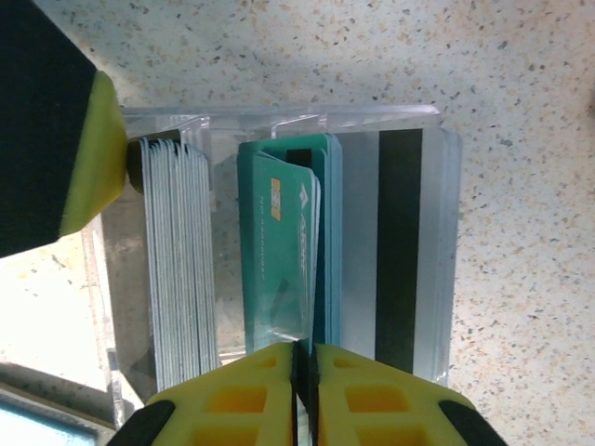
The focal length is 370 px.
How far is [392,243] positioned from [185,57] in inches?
4.30

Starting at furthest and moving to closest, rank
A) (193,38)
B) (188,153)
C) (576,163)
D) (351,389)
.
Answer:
(576,163), (193,38), (188,153), (351,389)

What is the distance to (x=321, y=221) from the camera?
0.292 feet

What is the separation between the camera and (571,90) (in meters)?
0.189

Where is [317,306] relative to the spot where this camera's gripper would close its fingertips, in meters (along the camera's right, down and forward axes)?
(0.003, -0.014, 0.000)

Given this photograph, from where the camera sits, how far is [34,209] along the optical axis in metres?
0.068

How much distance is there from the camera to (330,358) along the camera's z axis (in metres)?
0.079

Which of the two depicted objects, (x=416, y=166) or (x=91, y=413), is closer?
(x=416, y=166)

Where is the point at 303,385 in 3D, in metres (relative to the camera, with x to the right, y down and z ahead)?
(0.001, 0.039, 0.089)

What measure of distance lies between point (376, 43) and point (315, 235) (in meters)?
0.118

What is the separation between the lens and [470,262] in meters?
0.193

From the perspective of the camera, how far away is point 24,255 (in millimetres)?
143

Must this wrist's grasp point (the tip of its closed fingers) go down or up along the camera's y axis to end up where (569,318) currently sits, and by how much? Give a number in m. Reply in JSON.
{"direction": "down", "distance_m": 0.020}

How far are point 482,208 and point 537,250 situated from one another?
0.047 metres

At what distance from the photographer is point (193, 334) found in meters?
0.105

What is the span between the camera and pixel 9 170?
0.063 m

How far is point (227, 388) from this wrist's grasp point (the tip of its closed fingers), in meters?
0.028

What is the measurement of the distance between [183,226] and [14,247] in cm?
4.0

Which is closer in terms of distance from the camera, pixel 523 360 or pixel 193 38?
pixel 193 38

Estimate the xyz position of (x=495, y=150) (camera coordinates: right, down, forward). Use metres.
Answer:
(0.101, -0.039, 0.185)

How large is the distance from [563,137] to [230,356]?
0.207m

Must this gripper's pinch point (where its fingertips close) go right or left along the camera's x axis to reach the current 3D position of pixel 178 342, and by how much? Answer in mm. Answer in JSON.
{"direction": "left", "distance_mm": 36}

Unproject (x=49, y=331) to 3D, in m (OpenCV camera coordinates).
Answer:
(-0.104, 0.044, 0.150)

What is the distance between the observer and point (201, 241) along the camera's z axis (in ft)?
0.338

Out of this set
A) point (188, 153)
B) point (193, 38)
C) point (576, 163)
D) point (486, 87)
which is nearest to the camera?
point (188, 153)

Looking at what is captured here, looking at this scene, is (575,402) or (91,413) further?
(575,402)

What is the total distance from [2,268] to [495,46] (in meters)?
0.239
